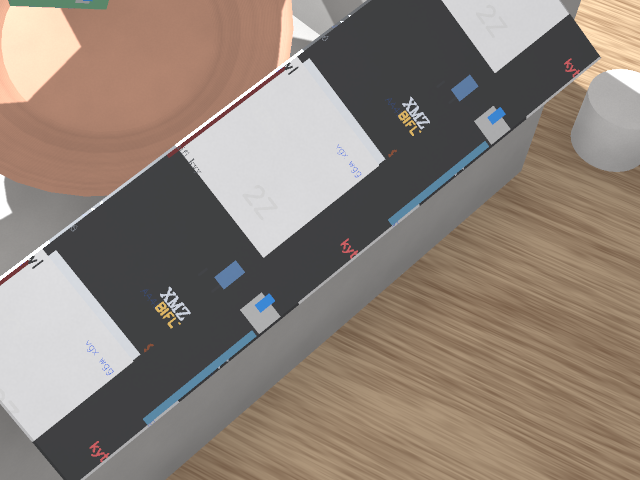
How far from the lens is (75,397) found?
0.259 m

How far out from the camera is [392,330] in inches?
18.15

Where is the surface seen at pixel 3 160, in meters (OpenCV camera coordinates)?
(-0.148, -0.037, 0.458)

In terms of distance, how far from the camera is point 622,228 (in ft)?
1.643

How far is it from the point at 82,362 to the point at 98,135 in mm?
240

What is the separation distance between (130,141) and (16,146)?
0.053 metres

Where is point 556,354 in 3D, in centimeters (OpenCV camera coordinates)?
(11.0, 5.3, 45.8)

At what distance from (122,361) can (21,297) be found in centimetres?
3.1

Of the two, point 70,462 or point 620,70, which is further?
point 620,70

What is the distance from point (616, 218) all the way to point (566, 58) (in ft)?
0.757

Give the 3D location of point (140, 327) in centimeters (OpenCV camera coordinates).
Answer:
(-4.8, 2.3, 26.3)

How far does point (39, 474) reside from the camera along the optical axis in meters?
0.324

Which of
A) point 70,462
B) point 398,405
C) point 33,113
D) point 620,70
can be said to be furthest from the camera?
point 620,70

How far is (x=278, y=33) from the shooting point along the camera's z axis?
489 millimetres

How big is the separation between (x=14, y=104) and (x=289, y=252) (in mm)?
261

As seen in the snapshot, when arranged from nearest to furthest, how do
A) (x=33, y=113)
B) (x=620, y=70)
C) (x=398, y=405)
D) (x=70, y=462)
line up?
(x=70, y=462) → (x=398, y=405) → (x=33, y=113) → (x=620, y=70)

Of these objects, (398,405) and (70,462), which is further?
(398,405)

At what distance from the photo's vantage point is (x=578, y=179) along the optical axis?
51.8 cm

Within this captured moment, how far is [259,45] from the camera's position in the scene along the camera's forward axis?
49.1cm

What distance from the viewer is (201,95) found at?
0.489 meters

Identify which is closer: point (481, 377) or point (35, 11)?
point (481, 377)

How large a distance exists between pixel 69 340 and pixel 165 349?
0.025 metres

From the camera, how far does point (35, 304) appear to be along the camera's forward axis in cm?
25.8
